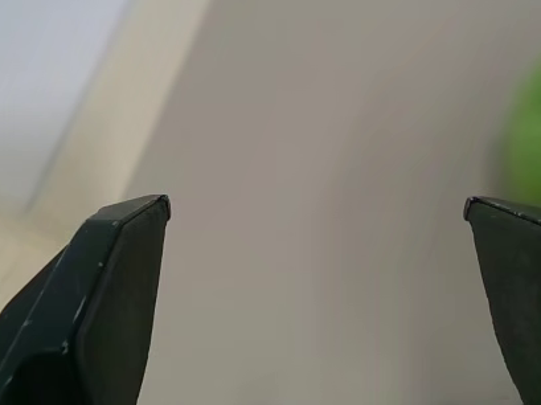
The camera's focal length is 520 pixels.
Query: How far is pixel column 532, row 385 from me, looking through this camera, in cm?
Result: Maybe 7.9 cm.
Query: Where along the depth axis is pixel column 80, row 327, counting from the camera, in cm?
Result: About 6.2 cm.
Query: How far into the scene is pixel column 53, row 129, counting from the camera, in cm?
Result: About 56.9 cm from the camera.
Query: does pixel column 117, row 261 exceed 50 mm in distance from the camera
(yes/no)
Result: yes
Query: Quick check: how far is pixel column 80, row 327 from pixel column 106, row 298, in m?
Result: 0.006 m or so.
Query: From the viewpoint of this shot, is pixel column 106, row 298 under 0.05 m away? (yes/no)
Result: no
